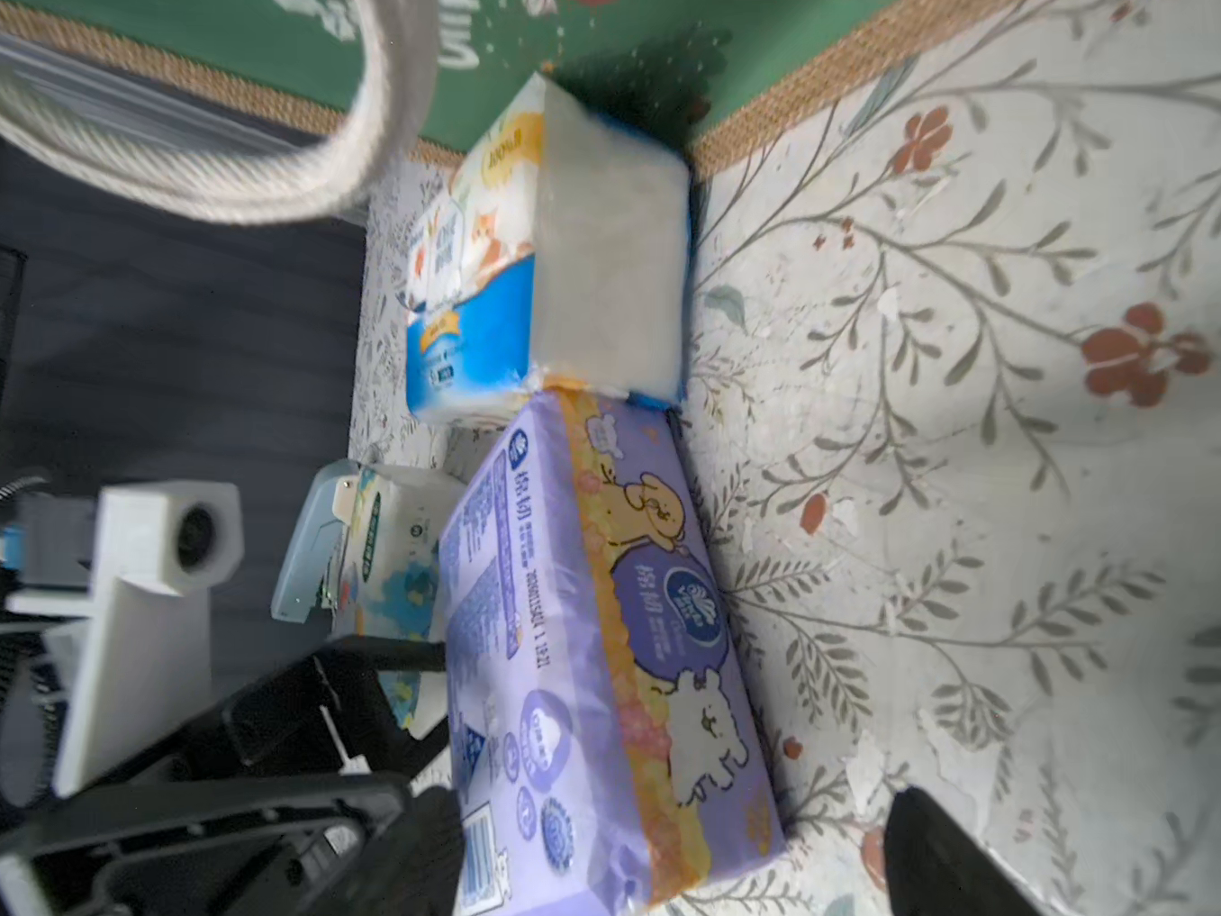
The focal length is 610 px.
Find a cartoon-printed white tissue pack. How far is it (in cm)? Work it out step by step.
Position in the image: (546, 264)
Endpoints: (542, 387), (552, 83)
Apparent size = √((552 - 542)² + (387 - 83)²) = 304 px
Real size ≈ 8.7 cm
Depth = focal length · real size / apparent size = 610 · 8.7 / 304 = 17.5 cm
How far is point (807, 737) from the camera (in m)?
0.162
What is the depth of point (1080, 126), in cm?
12.5
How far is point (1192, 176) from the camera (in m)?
0.109
